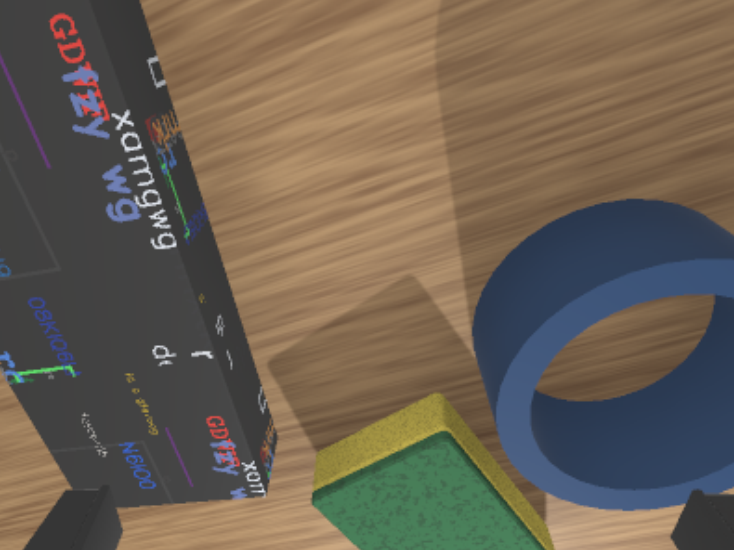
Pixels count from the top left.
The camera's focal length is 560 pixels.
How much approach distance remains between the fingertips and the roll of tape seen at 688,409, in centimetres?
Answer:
9.9 cm
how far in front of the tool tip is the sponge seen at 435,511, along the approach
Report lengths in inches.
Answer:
3.7 in
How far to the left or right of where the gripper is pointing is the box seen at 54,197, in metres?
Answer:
left 0.092 m
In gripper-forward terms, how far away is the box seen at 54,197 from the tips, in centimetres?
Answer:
9.3 cm
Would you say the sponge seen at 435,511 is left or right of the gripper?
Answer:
right
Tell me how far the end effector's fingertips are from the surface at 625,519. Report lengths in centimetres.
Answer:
22.7 cm
